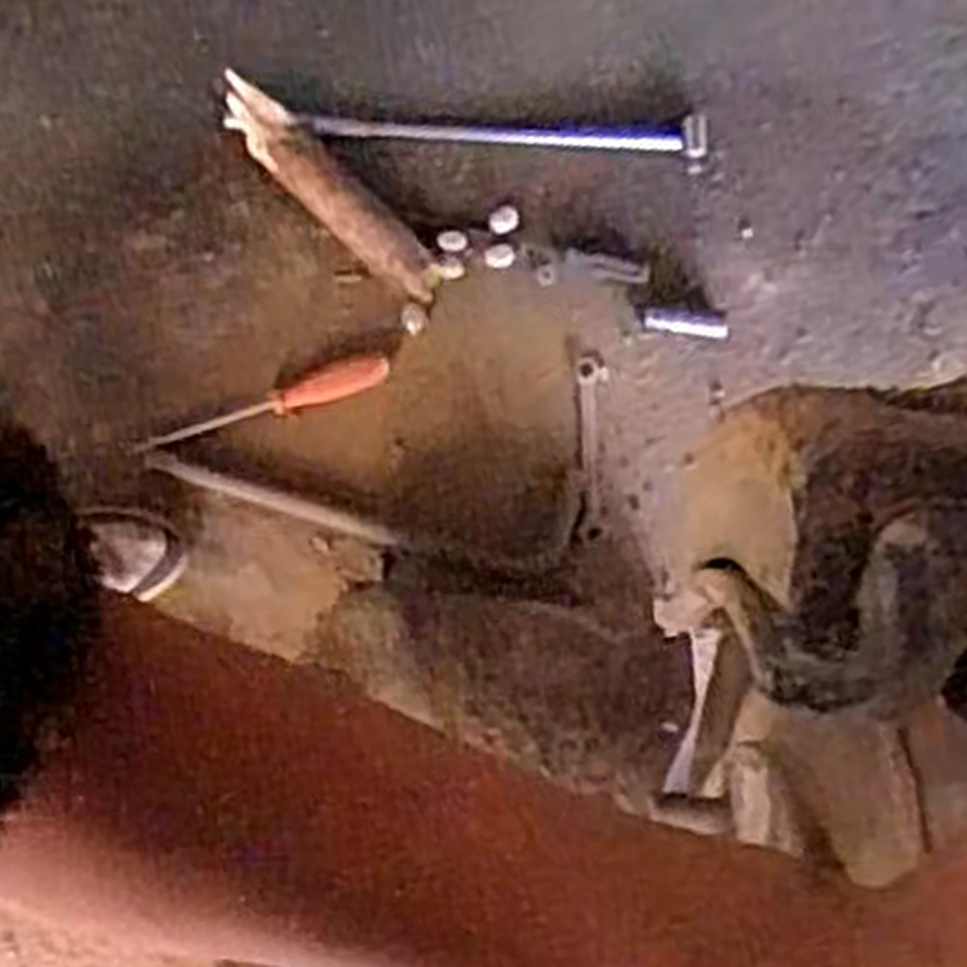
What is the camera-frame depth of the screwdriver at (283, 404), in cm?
143.1
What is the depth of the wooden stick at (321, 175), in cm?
145.4
